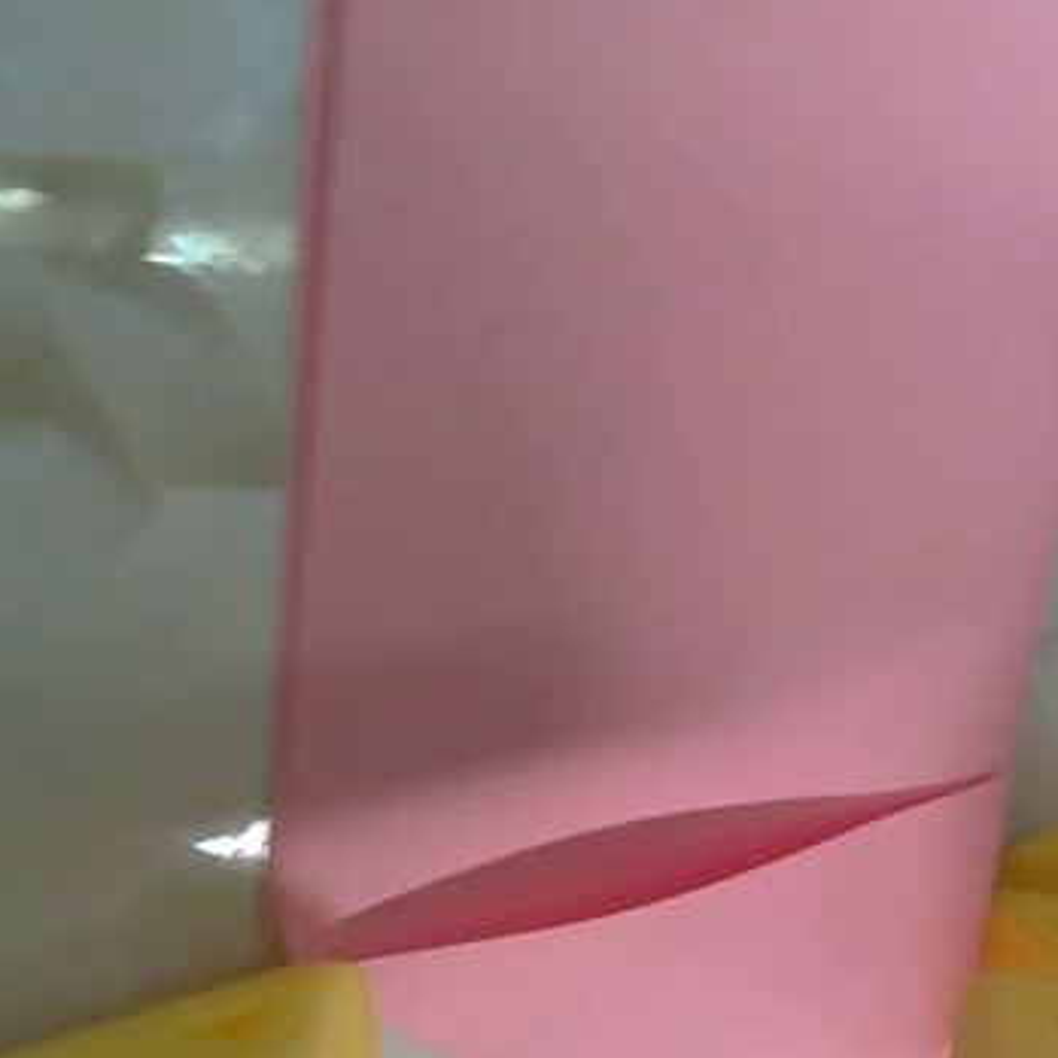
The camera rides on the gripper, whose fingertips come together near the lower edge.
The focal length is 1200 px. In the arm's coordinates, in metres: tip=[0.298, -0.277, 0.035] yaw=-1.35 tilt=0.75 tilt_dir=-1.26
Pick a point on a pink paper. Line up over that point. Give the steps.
Pink paper: pixel (725, 159)
Spot straight below the gripper: (518, 909)
Error right in the image ~ 0.023 m
Error up in the image ~ 0.062 m
Image right, in the arm's axes = (cos(yaw), sin(yaw)) = (cos(-1.35), sin(-1.35)) = (0.219, -0.976)
Image up, in the arm's axes = (-sin(yaw), cos(yaw)) = (0.976, 0.219)
Move = error right * image right + error up * image up = 0.023 * (0.219, -0.976) + 0.062 * (0.976, 0.219) = (0.066, -0.009) m
Goal = tip + move = (0.298, -0.277) + (0.066, -0.009) = (0.364, -0.286) m
Distance to move = sqrt(0.066**2 + (-0.009)**2) = 0.067 m
Lined up already (within 0.02 m)? 0.067 >= 0.02, so no
